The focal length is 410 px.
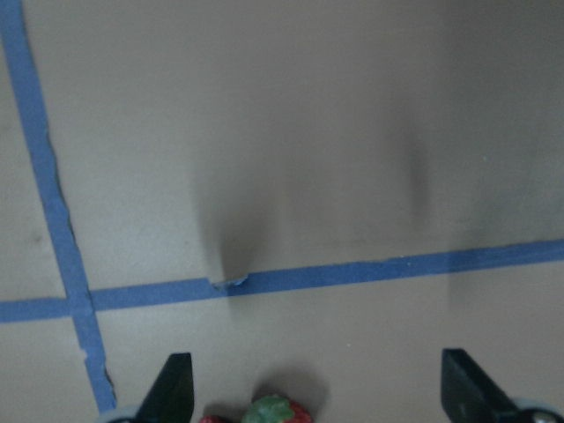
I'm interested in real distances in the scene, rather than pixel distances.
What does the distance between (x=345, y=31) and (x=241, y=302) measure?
11.2 centimetres

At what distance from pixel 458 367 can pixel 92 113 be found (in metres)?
0.153

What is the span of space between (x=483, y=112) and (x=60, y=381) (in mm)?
207

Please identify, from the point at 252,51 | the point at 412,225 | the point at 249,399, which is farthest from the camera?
the point at 249,399

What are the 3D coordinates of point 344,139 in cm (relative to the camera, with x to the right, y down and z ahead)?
(2.3, -2.8, 15.4)

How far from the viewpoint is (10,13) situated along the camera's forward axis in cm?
13.7

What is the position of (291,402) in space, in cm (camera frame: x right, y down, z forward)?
(0.3, 8.2, 17.8)

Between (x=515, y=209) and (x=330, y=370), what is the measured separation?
0.341 ft

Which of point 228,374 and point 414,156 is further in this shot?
point 228,374

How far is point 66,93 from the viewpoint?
0.145 meters

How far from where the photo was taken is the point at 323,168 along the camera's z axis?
15.7 cm

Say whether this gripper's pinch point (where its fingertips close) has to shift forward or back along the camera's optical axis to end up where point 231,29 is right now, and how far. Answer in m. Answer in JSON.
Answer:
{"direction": "back", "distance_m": 0.019}

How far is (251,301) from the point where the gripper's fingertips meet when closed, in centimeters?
3.5

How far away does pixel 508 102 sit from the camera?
0.152m

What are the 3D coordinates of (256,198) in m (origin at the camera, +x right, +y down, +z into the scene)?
(-0.010, -0.006, 0.159)

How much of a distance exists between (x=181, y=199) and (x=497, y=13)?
0.132m

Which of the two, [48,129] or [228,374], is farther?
[228,374]

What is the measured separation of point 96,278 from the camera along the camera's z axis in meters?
0.166

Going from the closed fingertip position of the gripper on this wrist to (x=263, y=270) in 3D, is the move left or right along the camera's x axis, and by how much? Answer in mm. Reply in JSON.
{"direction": "left", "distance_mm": 20}

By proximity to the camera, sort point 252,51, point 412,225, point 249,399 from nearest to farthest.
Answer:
point 252,51 < point 412,225 < point 249,399

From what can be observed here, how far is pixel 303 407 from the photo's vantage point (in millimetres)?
188

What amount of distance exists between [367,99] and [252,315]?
98 millimetres

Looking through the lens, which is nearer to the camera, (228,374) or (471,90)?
(471,90)

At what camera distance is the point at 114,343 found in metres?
0.175

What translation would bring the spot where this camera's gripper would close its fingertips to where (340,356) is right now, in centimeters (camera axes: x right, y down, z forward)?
(1.3, 0.6, 2.1)

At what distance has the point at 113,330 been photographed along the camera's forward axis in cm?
17.3

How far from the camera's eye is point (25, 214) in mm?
157
